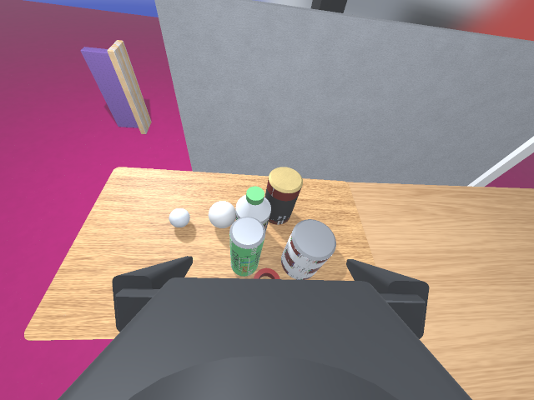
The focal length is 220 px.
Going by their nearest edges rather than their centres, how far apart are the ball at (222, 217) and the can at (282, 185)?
0.061 metres

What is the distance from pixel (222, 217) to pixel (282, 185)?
0.133 metres

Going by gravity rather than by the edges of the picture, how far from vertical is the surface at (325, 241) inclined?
90 degrees

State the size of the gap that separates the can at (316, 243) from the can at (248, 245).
0.046 metres

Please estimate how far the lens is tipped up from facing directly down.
37 degrees

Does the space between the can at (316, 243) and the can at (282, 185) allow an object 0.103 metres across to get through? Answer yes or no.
no

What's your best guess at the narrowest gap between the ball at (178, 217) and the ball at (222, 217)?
0.038 metres

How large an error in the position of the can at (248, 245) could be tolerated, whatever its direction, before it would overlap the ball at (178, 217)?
0.114 metres

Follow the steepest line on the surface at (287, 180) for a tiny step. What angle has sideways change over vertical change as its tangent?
90 degrees

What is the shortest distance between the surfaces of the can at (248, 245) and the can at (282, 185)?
0.079 metres

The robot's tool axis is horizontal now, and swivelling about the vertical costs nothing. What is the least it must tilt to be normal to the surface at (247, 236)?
90 degrees

